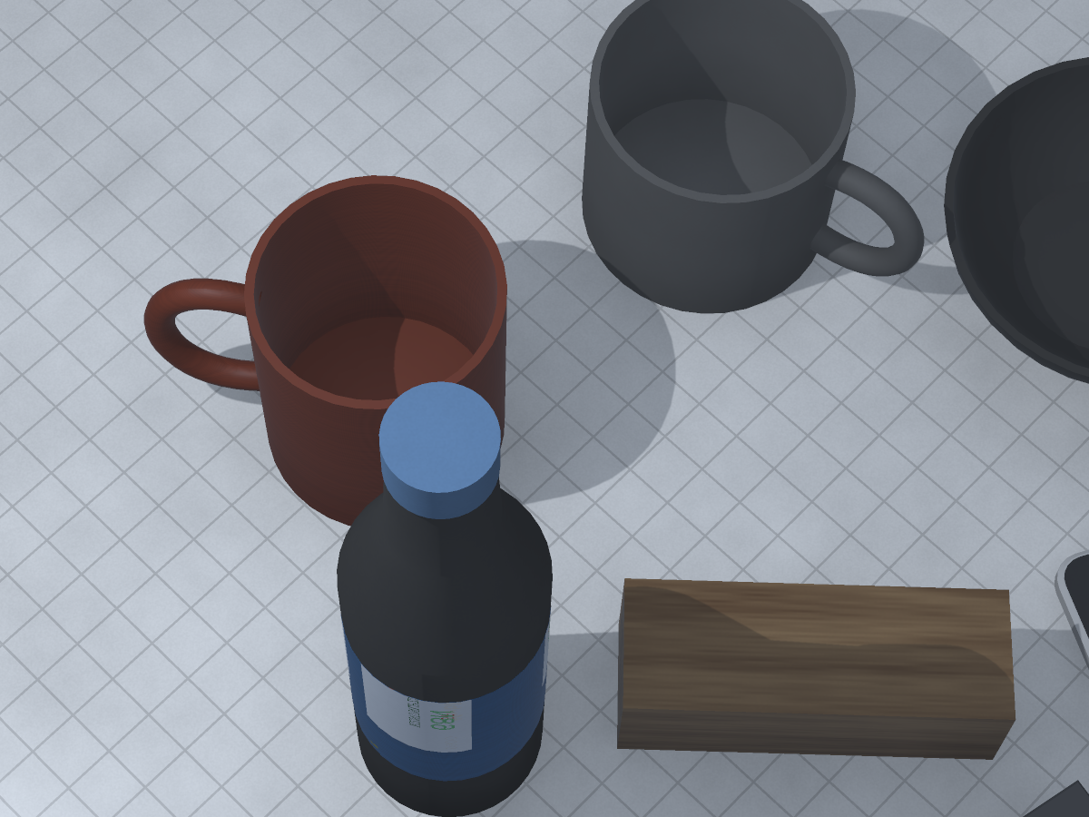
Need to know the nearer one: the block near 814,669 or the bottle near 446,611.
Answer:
The bottle
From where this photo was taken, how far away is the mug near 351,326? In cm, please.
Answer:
About 92.8 centimeters
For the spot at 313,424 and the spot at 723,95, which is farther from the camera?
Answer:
The spot at 723,95
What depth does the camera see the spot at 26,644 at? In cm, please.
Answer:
About 88.2 centimeters
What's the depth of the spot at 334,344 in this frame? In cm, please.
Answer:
About 92.5 centimeters
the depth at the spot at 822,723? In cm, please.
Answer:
About 84.2 centimeters
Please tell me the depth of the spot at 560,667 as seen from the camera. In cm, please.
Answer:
About 88.2 centimeters
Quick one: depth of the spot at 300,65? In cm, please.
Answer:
About 97.6 centimeters
